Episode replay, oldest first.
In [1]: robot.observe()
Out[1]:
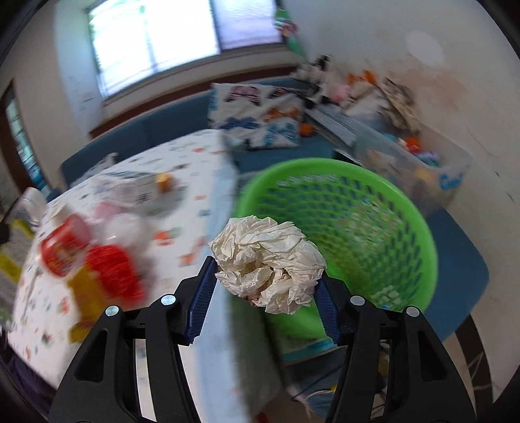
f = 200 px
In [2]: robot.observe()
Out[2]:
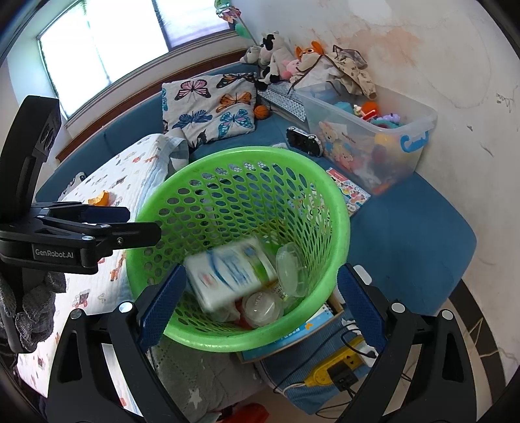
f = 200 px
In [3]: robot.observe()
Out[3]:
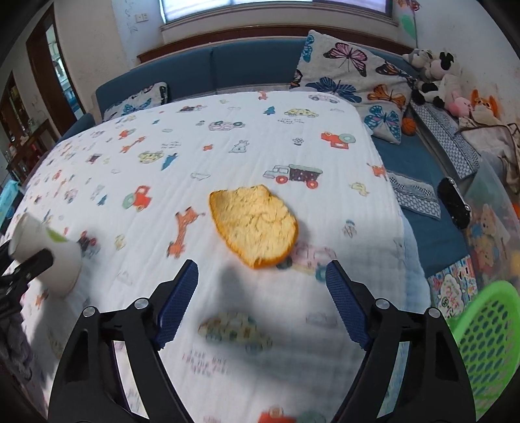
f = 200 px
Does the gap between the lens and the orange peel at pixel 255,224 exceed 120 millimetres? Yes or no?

Yes.

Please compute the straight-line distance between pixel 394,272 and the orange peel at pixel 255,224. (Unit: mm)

About 115 millimetres.

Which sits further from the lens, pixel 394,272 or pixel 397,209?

Pixel 397,209.

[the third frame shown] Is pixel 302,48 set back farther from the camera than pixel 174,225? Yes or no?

Yes.

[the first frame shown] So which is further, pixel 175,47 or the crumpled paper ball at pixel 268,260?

Pixel 175,47.

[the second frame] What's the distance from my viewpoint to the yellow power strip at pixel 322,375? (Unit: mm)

About 277 millimetres.

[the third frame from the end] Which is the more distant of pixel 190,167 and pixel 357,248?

Pixel 190,167.

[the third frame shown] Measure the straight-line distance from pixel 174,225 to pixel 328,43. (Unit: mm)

About 985 millimetres.

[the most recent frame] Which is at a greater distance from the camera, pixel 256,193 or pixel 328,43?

Pixel 328,43.

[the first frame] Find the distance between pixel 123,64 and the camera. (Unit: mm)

About 1293 millimetres.

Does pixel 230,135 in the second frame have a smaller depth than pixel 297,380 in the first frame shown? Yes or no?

No.

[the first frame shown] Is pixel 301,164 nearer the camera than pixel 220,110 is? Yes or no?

Yes.

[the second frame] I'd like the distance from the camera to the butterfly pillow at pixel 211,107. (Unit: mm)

About 1020 millimetres.

